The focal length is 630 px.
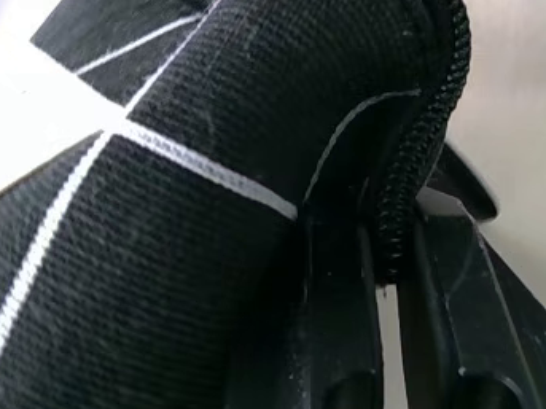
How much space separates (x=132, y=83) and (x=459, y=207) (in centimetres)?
4.5

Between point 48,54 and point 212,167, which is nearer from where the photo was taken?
point 212,167

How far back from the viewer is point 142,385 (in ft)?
0.231

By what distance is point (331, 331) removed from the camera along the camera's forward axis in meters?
0.062

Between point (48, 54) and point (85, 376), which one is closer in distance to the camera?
point (85, 376)

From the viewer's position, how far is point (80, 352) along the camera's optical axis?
6.9 centimetres

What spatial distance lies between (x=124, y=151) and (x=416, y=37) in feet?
0.120

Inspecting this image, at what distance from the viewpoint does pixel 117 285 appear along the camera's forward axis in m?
0.069

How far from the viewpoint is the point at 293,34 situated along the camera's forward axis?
0.068m

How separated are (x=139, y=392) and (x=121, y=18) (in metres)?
0.054

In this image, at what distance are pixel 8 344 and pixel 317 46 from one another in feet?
0.153

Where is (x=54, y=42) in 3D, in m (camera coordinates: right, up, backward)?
(-0.032, 0.024, -0.094)

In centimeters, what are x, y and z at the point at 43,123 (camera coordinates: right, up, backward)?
(-3.0, 1.1, -8.3)

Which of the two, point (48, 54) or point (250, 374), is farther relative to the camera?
point (48, 54)

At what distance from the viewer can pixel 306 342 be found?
2.40 inches

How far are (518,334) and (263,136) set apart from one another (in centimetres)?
3.4

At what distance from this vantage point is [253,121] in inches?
2.64

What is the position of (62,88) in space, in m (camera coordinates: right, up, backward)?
(-0.027, 0.015, -0.081)

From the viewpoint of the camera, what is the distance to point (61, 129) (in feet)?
0.260

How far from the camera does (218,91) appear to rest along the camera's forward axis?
6.7 cm
